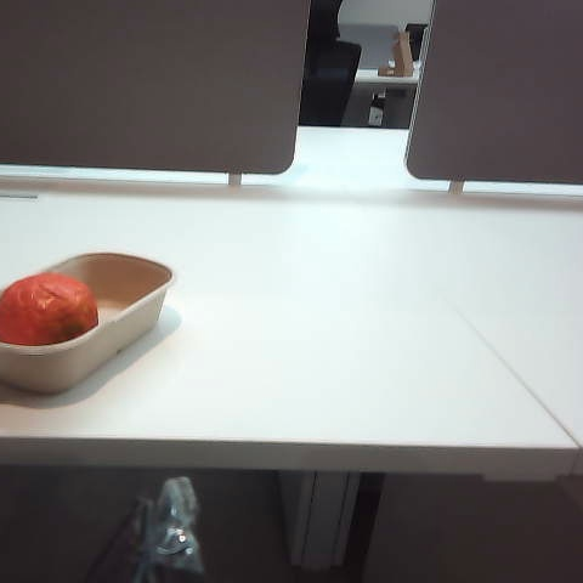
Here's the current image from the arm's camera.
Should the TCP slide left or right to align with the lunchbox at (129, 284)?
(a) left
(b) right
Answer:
(a) left
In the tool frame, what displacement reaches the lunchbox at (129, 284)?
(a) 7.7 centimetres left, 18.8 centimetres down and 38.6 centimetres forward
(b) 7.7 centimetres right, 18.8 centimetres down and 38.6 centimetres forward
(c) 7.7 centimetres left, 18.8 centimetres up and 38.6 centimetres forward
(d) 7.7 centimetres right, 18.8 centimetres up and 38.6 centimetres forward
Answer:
(a) 7.7 centimetres left, 18.8 centimetres down and 38.6 centimetres forward
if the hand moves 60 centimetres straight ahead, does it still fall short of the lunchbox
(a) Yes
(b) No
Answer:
(b) No
